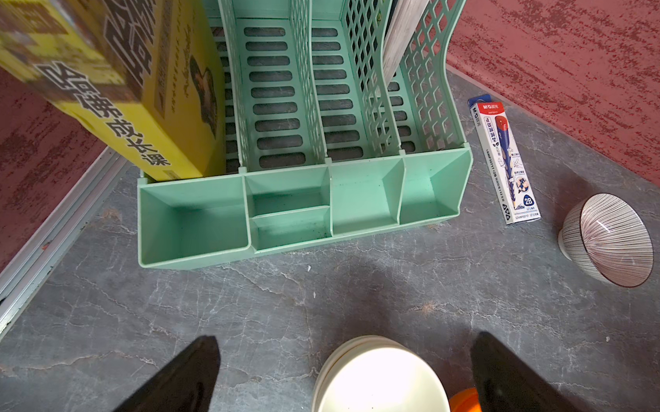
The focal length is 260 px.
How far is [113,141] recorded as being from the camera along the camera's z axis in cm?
17.1

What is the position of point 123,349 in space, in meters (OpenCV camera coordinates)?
(-0.202, 0.132, 0.276)

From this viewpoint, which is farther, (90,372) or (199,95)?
(90,372)

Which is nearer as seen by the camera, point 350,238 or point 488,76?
point 350,238

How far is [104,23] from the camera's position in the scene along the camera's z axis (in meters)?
0.12

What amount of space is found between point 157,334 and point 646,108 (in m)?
0.70

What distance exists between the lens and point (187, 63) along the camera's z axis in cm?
21.5

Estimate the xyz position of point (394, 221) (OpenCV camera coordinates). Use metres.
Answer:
(0.078, 0.017, 0.312)

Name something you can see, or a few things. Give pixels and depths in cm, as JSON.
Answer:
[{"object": "yellow book", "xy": [106, 66], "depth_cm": 11.8}]

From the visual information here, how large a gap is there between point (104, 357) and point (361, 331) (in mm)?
257

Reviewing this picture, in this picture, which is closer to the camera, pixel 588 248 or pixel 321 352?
pixel 321 352

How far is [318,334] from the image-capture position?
0.30 m

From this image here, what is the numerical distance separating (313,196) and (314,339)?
0.15 m

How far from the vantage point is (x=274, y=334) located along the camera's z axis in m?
0.30

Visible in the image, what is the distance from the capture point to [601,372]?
1.120 feet

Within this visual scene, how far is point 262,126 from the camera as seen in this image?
349mm

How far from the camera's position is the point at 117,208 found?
0.31 metres

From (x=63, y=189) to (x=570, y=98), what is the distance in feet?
2.42
